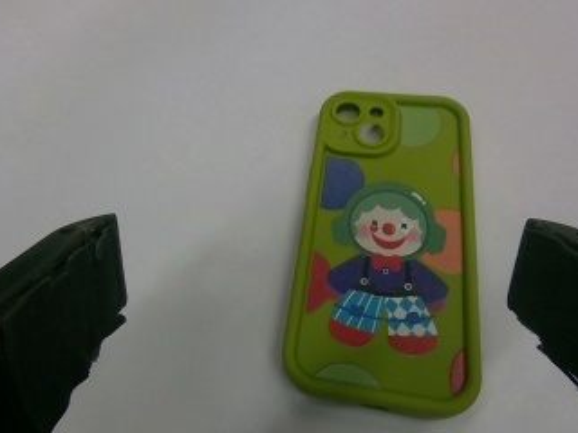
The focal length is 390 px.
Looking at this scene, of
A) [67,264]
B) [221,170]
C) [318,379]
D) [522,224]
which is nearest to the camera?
[67,264]

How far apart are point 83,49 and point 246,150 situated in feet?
0.496

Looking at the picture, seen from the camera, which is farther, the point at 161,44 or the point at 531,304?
the point at 161,44

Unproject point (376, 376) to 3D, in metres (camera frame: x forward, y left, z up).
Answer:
(0.150, -0.033, -0.061)

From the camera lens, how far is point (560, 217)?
183 mm

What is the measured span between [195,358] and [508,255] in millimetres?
146

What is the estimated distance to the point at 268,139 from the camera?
217mm

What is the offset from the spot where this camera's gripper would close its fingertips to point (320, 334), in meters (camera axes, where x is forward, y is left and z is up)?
(0.045, -0.006, -0.040)

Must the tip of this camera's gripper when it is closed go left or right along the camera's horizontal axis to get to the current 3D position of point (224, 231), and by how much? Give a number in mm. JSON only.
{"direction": "left", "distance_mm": 39}

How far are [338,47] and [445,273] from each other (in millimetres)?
154

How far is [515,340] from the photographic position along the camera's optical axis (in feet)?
0.534

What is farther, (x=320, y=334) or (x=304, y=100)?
(x=304, y=100)

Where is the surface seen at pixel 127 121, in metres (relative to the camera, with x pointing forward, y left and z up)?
(0.233, 0.097, 0.057)

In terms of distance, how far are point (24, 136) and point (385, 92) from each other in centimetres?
21.6

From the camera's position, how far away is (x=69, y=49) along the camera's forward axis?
0.881 ft

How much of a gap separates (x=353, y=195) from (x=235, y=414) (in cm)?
10.8

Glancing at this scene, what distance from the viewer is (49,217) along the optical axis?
208 millimetres

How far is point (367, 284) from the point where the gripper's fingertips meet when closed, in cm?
6.2

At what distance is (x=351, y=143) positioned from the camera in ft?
0.647

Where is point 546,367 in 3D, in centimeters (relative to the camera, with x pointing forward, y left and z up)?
(15.8, -10.3, -6.1)

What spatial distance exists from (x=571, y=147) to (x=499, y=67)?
0.060 meters

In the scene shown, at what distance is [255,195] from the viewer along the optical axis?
0.664ft

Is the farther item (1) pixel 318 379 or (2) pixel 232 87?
(2) pixel 232 87

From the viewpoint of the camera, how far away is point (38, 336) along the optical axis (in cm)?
6.2

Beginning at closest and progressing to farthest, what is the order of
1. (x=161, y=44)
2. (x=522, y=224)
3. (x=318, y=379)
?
(x=318, y=379) < (x=522, y=224) < (x=161, y=44)

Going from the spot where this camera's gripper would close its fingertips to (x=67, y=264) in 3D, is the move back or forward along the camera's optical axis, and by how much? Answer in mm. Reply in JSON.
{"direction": "back", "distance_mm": 46}

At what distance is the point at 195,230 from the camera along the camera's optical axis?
197 millimetres
